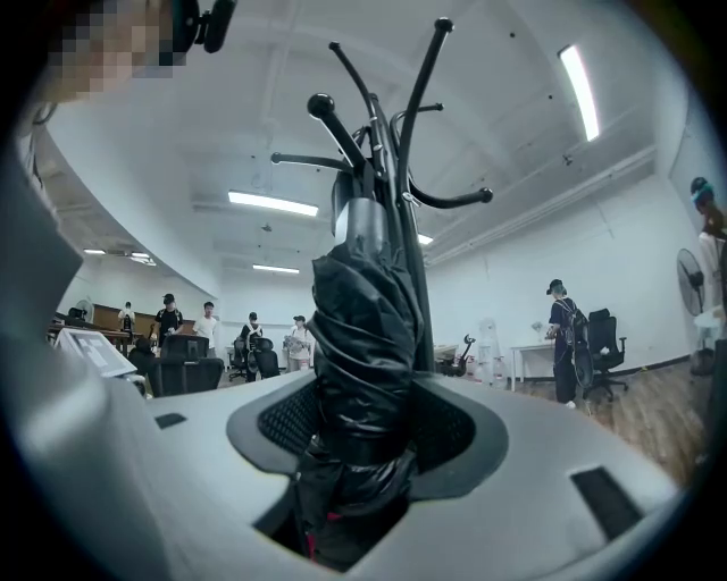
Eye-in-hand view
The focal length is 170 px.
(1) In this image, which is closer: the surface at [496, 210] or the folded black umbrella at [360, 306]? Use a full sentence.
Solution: Between the surface at [496, 210] and the folded black umbrella at [360, 306], the one closer to the camera is the folded black umbrella at [360, 306].
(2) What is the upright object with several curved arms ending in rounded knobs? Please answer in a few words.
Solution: A coat rack
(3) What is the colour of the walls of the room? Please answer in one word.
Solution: White
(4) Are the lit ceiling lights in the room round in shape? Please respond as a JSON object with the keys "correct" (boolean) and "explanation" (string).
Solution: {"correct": false, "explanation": "The lit ceiling lights are long and rectangular, not round."}
